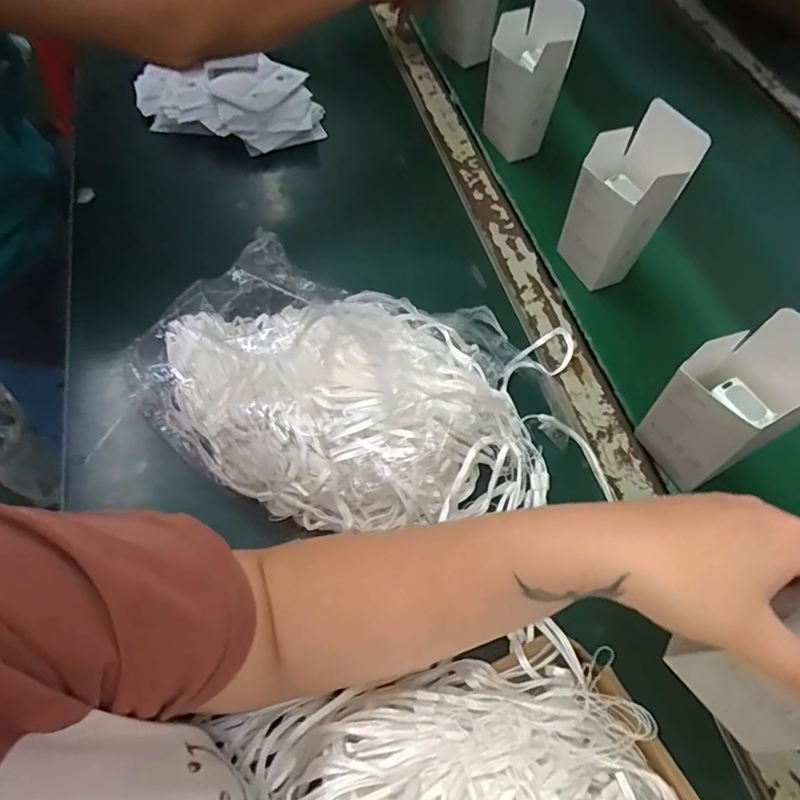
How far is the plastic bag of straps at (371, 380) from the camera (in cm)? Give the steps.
Endpoints: (135, 340), (614, 496)
Actual span: about 39.1 cm
Span in the image = sqrt((614 - 135)^2 + (496 - 340)^2) = 504 px
Focal length: about 540 px
Depth = focal length * actual span / span in the image = 540 * 39.1 / 504 = 41.9 cm
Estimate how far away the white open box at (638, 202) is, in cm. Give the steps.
Endpoints: (678, 111), (571, 271)
Actual span: about 16.7 cm
Span in the image = sqrt((678 - 571)^2 + (271 - 111)^2) = 192 px
Depth = focal length * actual span / span in the image = 540 * 16.7 / 192 = 47.0 cm
